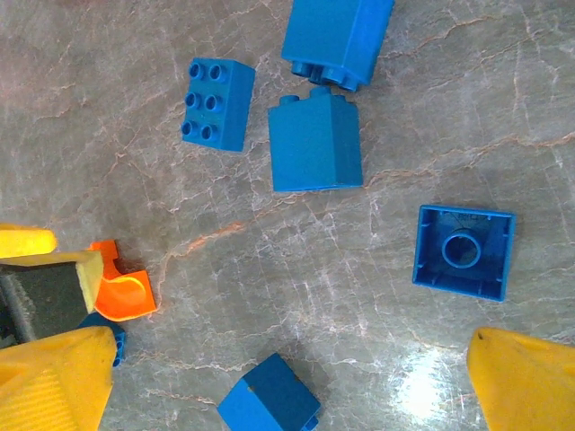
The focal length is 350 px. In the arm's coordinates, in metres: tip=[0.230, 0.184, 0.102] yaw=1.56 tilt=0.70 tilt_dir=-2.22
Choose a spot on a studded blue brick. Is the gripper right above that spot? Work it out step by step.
Studded blue brick: pixel (314, 130)
Where the gripper would land: (395, 277)
Error right in the picture: about -0.025 m
Error up in the picture: about 0.066 m
Picture right, in the arm's axes = (cos(yaw), sin(yaw)) = (cos(1.56), sin(1.56)) = (0.011, 1.000)
Picture up, in the arm's axes = (-sin(yaw), cos(yaw)) = (-1.000, 0.011)
Move = error right * picture right + error up * picture up = -0.025 * (0.011, 1.000) + 0.066 * (-1.000, 0.011) = (-0.066, -0.024) m
Target = tip + move = (0.230, 0.184) + (-0.066, -0.024) = (0.164, 0.160) m
Length of the move = sqrt((-0.066)^2 + (-0.024)^2) = 0.070 m
Lined up (within 0.02 m)? 0.070 >= 0.02, so no
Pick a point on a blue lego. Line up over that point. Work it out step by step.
Blue lego: pixel (218, 96)
Where the gripper would land: (395, 277)
Error right in the picture: about -0.091 m
Error up in the picture: about 0.092 m
Picture right, in the arm's axes = (cos(yaw), sin(yaw)) = (cos(1.56), sin(1.56)) = (0.011, 1.000)
Picture up, in the arm's axes = (-sin(yaw), cos(yaw)) = (-1.000, 0.011)
Move = error right * picture right + error up * picture up = -0.091 * (0.011, 1.000) + 0.092 * (-1.000, 0.011) = (-0.093, -0.090) m
Target = tip + move = (0.230, 0.184) + (-0.093, -0.090) = (0.137, 0.094) m
Length of the move = sqrt((-0.093)^2 + (-0.090)^2) = 0.129 m
Lined up before moving (within 0.02 m)? 0.129 >= 0.02, so no
